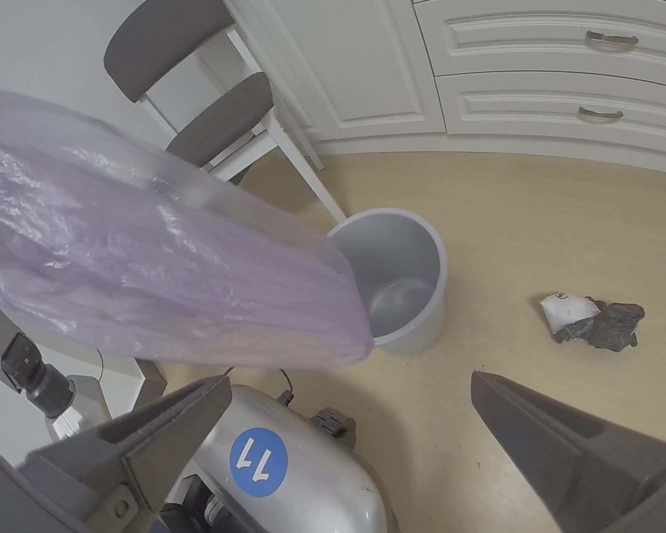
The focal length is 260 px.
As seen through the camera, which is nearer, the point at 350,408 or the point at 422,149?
the point at 350,408

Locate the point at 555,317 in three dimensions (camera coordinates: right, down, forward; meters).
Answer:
(0.385, 0.095, 0.363)

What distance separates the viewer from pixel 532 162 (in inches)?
22.36

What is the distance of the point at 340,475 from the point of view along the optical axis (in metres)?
0.279

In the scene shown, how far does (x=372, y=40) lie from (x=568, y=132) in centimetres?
53.4

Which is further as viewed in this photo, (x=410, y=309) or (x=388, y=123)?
(x=388, y=123)

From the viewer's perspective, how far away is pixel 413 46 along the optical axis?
1.519 feet

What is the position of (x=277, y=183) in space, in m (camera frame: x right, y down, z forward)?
(-0.239, -0.351, 1.074)

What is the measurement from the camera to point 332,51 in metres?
0.555

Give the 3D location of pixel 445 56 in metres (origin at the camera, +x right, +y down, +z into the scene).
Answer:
(0.250, -0.470, 0.451)

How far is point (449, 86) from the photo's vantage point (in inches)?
20.34

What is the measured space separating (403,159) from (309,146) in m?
0.368

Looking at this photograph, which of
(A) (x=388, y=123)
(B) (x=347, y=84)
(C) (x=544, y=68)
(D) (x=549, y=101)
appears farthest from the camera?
(A) (x=388, y=123)

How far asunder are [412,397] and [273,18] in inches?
37.95

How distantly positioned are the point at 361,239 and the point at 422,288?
0.654 feet

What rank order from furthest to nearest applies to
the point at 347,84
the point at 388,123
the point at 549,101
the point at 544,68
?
the point at 388,123 → the point at 347,84 → the point at 549,101 → the point at 544,68

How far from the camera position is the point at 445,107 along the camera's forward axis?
0.579 metres

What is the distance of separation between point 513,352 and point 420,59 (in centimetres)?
67.1

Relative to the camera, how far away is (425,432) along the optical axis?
1.447 feet

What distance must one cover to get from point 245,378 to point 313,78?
2.916 feet

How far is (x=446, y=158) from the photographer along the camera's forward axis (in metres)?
0.717

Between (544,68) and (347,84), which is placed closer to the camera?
(544,68)

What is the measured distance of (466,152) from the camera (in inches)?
27.17
